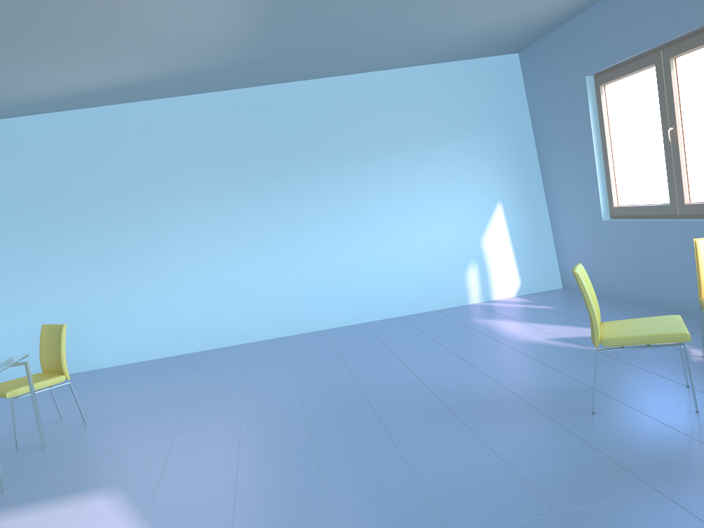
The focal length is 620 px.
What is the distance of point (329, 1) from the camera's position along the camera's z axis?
13.1 feet

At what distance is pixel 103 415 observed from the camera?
4401 millimetres

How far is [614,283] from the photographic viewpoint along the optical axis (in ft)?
18.0

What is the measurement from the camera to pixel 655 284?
16.1 feet

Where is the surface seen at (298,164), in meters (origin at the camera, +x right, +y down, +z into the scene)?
(-0.53, -0.99, 6.20)

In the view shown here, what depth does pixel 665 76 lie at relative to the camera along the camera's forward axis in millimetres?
4478

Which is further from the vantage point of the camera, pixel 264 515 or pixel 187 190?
pixel 187 190

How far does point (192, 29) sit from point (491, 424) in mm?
3114

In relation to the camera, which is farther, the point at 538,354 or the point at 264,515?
the point at 538,354

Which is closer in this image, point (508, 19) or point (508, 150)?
point (508, 19)

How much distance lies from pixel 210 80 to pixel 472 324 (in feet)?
10.5

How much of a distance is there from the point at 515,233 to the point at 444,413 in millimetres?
3486

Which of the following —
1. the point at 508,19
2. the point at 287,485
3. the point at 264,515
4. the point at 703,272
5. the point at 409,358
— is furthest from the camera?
the point at 508,19

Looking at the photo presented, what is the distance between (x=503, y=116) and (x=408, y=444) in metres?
4.44

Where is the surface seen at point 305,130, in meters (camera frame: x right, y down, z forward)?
(-0.47, -1.33, 6.23)

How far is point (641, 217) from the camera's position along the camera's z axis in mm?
5081

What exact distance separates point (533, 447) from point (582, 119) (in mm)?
3710

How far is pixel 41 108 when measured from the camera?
5.68m

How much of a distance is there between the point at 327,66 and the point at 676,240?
3351mm

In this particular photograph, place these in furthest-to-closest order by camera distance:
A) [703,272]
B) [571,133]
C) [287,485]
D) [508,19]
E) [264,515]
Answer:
[571,133] > [508,19] > [703,272] > [287,485] > [264,515]

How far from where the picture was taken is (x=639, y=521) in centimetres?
208

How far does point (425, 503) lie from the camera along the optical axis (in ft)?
7.98

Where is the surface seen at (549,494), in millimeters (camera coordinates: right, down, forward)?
(745, 871, 2346)
